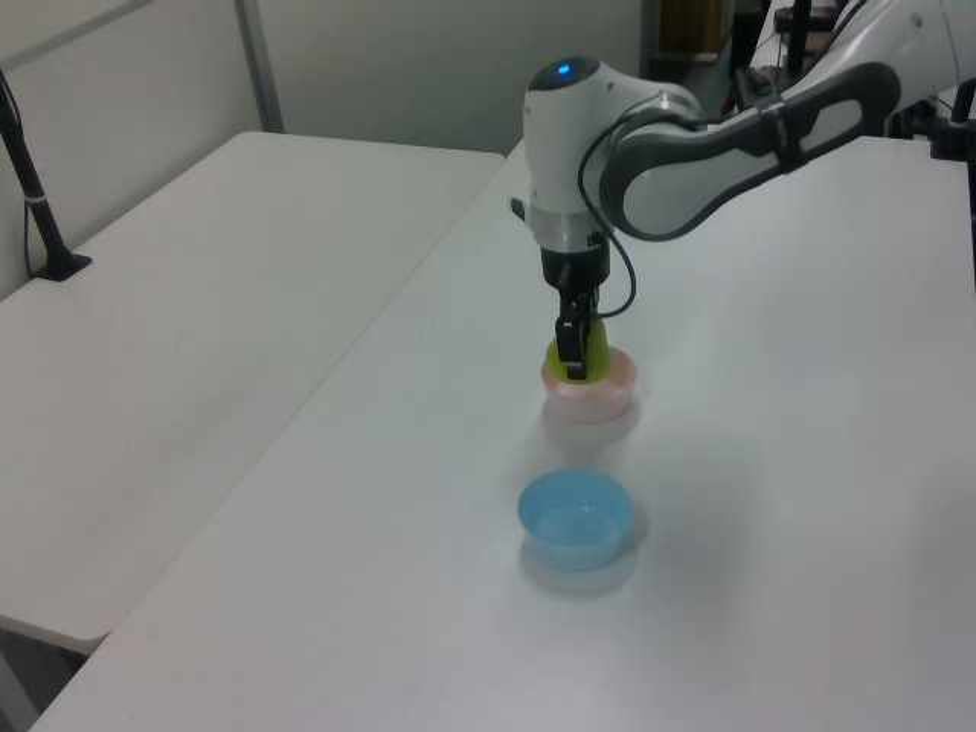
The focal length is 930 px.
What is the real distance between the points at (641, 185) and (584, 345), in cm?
26.7
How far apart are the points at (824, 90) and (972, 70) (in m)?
0.132
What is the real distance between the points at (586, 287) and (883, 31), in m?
0.367
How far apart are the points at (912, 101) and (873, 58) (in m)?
0.063
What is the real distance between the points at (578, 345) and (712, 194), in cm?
24.9
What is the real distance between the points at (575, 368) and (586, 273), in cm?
12.3
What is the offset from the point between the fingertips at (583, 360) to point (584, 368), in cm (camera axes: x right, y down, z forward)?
-0.3, 0.9, -4.2
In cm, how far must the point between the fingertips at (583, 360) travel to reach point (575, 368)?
5.1
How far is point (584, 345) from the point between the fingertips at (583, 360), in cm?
6.8
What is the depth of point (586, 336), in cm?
102.5
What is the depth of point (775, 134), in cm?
77.5
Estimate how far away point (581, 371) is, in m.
1.053
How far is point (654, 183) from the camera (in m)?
0.795
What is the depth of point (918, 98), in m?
0.789
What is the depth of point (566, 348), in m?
1.004
